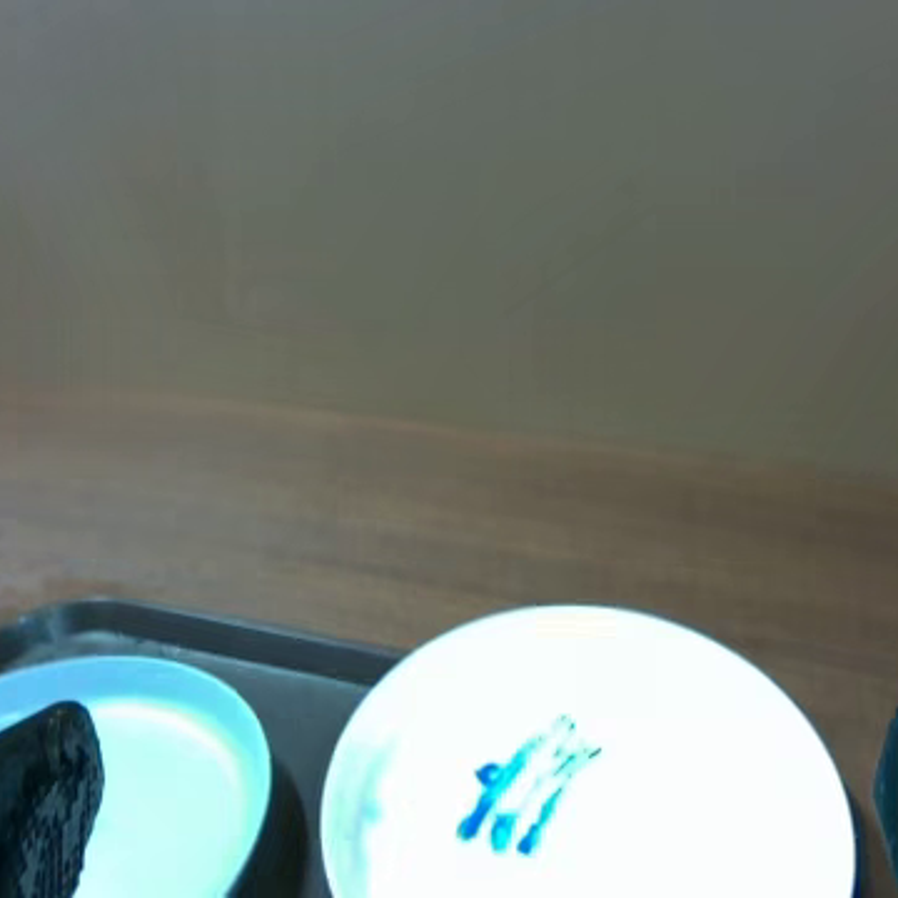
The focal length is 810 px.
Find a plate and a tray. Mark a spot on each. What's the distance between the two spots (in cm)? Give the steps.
Plate: pixel (577, 759), depth ≈ 31.9 cm
Tray: pixel (300, 674), depth ≈ 39.2 cm
Difference in the image plane ≈ 12.7 cm
Depth difference = 39.2 - 31.9 = 7.3 cm
Straight-line distance = sqrt(difference in the image plane^2 + depth difference^2) = sqrt(12.7^2 + 7.3^2) = 14.6 cm
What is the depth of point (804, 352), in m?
0.567
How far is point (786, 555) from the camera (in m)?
0.489
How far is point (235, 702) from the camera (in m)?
0.339
